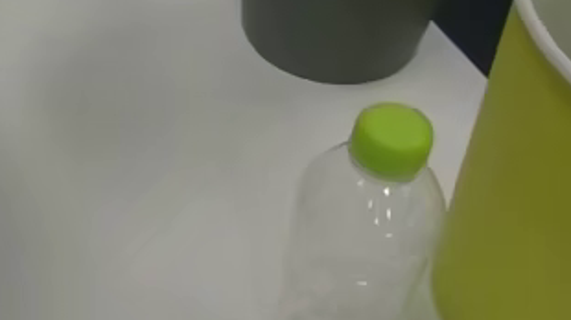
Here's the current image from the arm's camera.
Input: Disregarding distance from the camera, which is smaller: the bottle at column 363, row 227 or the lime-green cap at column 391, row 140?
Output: The lime-green cap.
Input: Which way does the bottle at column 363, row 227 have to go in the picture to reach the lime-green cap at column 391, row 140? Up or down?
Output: Up.
